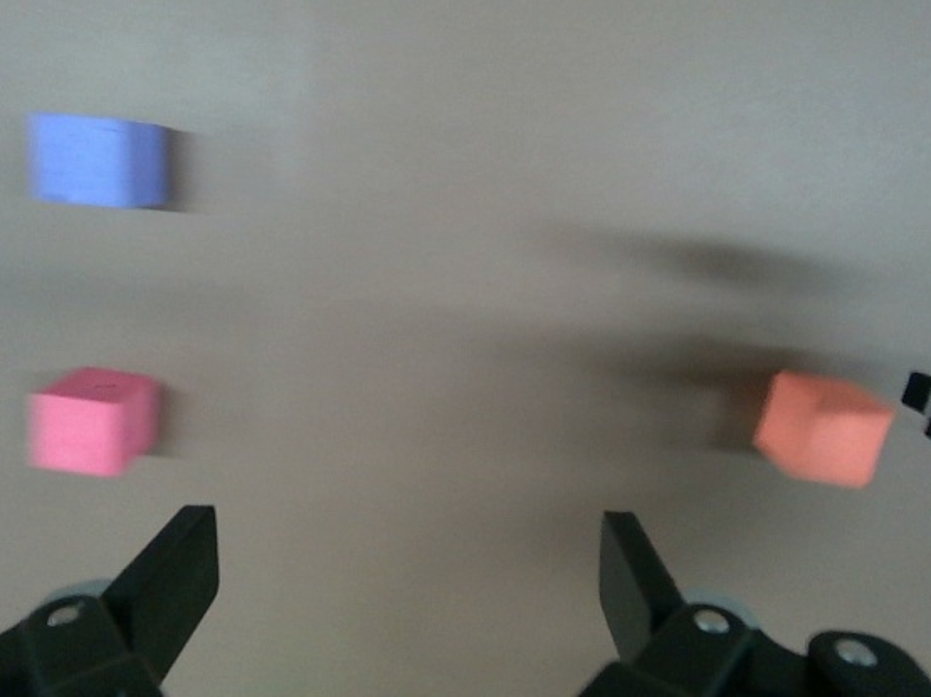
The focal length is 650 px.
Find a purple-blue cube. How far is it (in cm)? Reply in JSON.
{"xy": [88, 160], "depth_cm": 43.2}
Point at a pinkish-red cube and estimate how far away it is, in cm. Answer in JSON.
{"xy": [93, 419], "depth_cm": 47.2}
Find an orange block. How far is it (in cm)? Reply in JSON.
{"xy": [824, 427], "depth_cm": 46.7}
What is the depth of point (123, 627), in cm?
11.1
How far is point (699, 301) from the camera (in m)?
0.512
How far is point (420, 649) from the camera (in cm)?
58.3
